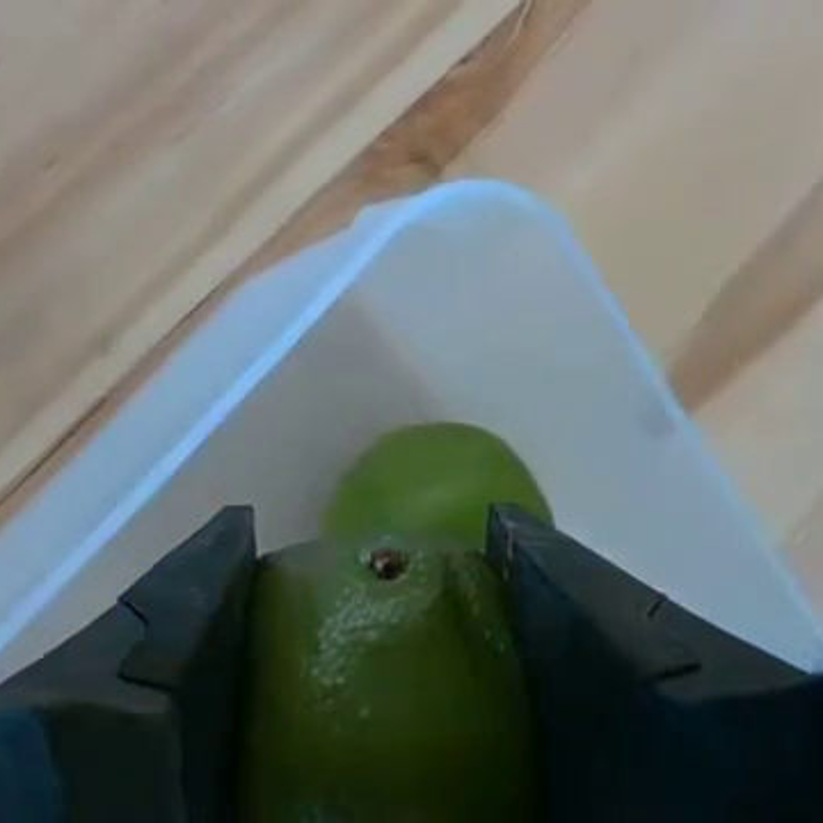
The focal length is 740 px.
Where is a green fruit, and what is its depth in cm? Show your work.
Location: (387, 723)
Opposite edges: (248, 680), (522, 680)
Size in the image = 522 − 248 = 274 px
Actual size ≈ 3.1 cm
Distance = focal length × actual size ÷ size in the image = 740 × 3.1 ÷ 274 = 8.4 cm
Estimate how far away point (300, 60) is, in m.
0.151
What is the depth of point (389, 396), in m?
0.173
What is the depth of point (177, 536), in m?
0.160
